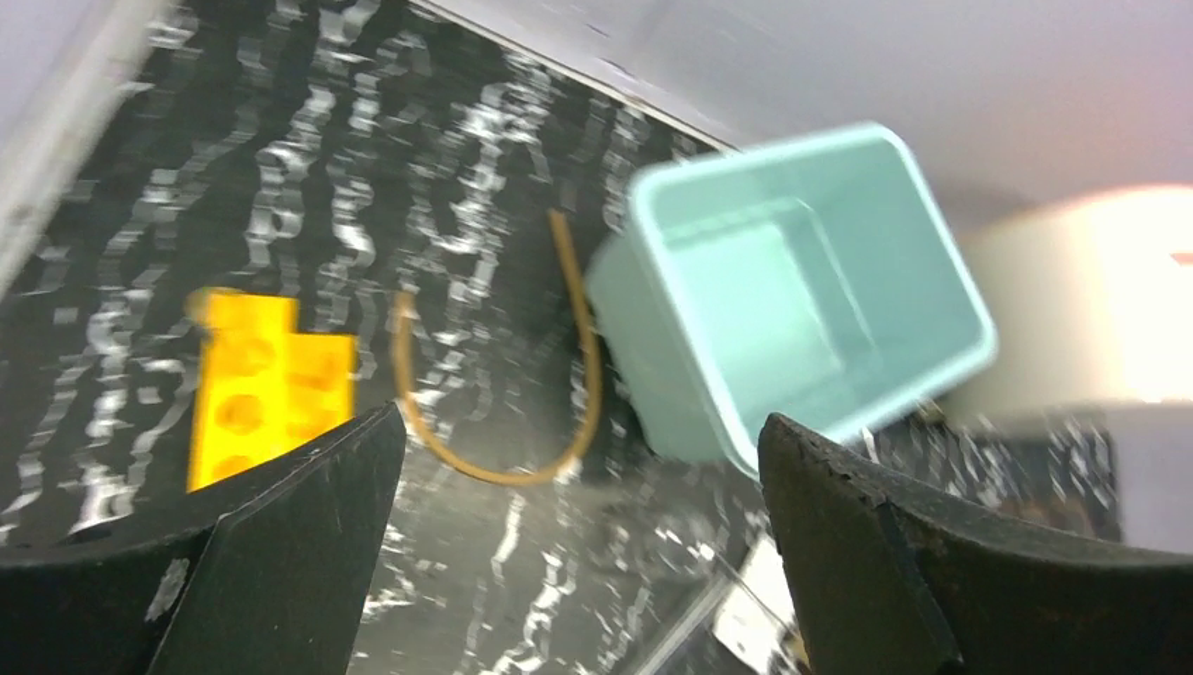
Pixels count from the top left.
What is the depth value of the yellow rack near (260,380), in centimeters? Around 32.4 cm.
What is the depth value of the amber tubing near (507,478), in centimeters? Around 45.1 cm.
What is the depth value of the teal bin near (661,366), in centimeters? Around 43.1 cm.
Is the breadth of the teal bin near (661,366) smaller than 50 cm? Yes
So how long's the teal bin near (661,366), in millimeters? It comes to about 301 mm.
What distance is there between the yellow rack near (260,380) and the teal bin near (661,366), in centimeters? Estimated: 25.2 cm.
